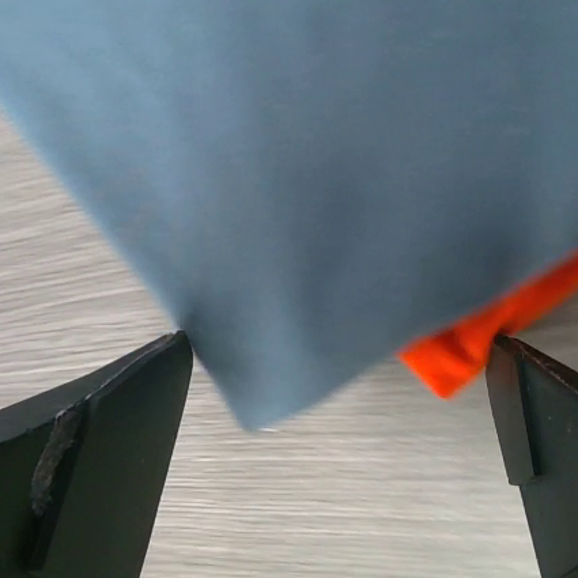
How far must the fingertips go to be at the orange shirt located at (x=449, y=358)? 1.3 inches
